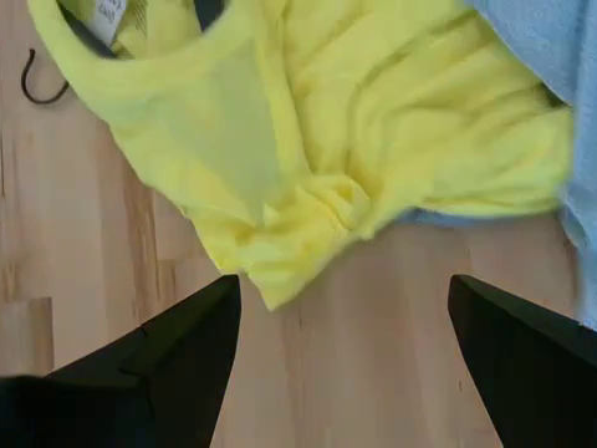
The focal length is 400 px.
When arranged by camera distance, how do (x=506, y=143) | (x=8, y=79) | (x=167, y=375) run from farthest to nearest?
(x=8, y=79), (x=506, y=143), (x=167, y=375)

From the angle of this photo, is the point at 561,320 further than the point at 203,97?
No

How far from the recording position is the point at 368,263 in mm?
271

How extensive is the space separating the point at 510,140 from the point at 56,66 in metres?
0.354

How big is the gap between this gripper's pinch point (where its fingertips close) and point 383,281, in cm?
16.6

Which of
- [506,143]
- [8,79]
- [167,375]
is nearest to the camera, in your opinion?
[167,375]

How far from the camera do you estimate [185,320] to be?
3.01 inches

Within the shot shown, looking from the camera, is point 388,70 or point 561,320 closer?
point 561,320

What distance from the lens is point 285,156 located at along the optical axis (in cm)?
24.7

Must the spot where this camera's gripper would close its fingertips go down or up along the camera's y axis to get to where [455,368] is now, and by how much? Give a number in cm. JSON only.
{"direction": "down", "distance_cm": 7.4}

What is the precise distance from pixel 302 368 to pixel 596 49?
0.840 feet

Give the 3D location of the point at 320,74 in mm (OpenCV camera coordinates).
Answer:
(15, -98, 263)

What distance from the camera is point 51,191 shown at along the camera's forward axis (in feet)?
1.067

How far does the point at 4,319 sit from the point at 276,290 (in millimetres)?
226

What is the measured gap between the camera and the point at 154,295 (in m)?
0.297

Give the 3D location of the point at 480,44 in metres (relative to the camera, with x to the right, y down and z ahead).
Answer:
(0.116, -0.114, 0.249)

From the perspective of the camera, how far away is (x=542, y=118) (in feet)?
0.741

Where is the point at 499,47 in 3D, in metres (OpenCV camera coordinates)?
(0.123, -0.108, 0.241)

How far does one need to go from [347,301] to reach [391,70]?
6.07 inches

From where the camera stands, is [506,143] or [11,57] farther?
[11,57]

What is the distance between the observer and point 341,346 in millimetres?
267

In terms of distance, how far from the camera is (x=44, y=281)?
31.5 cm

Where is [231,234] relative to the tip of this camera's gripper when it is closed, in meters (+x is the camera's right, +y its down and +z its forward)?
(-0.056, -0.012, 0.149)

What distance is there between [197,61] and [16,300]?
9.25 inches

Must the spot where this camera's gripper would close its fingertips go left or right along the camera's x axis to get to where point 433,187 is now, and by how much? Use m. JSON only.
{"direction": "right", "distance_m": 0.065}

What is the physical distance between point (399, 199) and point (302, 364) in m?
0.126

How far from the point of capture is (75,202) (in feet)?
1.049
